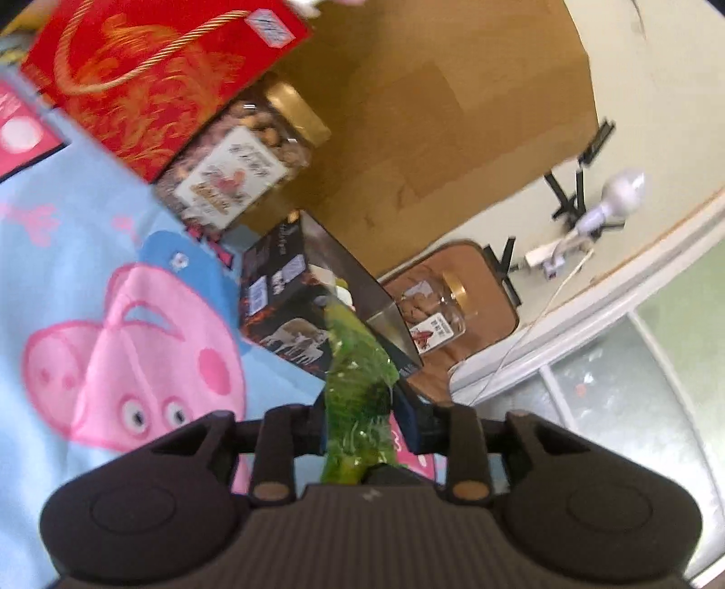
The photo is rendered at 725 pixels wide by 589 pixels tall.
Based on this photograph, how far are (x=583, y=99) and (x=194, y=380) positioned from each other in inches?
23.73

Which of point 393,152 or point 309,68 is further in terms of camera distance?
point 393,152

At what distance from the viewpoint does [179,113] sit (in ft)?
0.665

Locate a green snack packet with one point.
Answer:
[358,385]

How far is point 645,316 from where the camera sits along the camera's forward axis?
62.9cm

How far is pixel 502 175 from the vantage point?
0.460 meters

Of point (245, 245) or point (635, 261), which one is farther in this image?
point (635, 261)

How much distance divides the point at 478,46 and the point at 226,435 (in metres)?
0.459

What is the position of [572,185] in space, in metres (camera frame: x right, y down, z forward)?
(0.364, -0.228, 0.498)

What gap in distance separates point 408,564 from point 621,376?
0.812 metres

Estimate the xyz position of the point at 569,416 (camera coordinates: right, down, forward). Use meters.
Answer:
(0.444, 0.235, 0.635)

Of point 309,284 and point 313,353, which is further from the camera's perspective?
point 313,353

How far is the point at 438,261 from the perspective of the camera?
0.553m

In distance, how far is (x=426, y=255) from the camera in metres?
0.549

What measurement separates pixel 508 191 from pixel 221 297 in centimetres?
44.9

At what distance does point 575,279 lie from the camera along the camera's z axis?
70.5cm

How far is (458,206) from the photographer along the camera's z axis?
49.3 centimetres

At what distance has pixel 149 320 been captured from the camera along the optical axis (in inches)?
7.18
